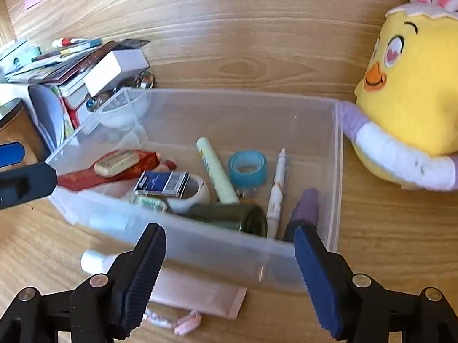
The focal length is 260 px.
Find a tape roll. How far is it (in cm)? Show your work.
Position in the image: (248, 166)
Edges: (247, 150), (247, 192)
Apparent size = 192 - 150 = 42 px
Physical size: about 4.3 cm
Distance = focal length * physical size / apparent size = 260 * 4.3 / 42 = 26.6 cm
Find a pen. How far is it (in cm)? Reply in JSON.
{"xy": [277, 187], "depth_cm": 23.7}
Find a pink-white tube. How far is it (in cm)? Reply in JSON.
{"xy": [191, 293], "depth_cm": 17.1}
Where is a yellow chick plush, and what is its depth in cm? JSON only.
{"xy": [427, 97], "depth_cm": 14.5}
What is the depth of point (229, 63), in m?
0.337
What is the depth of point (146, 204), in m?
0.218
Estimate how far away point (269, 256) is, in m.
0.138
